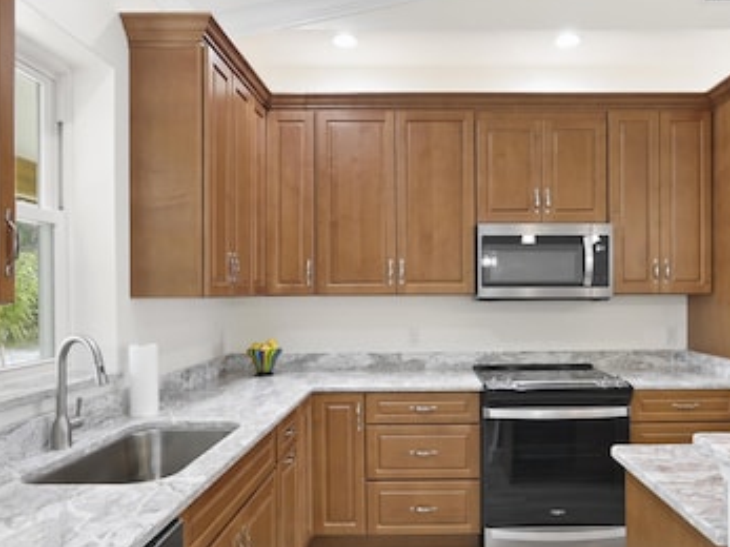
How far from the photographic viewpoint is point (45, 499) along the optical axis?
5.32ft

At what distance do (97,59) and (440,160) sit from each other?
74.8 inches

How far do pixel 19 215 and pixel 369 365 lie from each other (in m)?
2.27

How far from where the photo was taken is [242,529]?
2.10 meters

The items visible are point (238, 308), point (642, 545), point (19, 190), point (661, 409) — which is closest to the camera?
point (642, 545)

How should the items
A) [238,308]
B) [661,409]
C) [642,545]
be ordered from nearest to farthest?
[642,545] → [661,409] → [238,308]

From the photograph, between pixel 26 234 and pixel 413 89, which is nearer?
pixel 26 234

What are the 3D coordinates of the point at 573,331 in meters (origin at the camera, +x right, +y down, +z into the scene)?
(1.34, 0.37, 4.03)

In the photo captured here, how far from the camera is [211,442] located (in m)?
2.45

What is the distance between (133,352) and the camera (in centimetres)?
259

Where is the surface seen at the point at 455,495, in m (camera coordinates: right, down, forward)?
(0.49, 1.20, 3.41)

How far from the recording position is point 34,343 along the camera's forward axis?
250 cm

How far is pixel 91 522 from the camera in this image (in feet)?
4.70

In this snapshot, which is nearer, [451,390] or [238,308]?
[451,390]

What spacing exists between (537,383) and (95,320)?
2.13 m

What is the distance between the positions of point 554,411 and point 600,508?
22.0 inches

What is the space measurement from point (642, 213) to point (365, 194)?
5.34ft

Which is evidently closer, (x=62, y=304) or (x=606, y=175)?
(x=62, y=304)

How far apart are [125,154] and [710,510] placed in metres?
2.44

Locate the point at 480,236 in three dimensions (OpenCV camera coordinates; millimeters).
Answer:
(681, -206, 3731)

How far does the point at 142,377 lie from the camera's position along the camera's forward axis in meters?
2.60

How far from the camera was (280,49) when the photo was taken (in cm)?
394

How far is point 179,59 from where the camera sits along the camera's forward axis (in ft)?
9.14
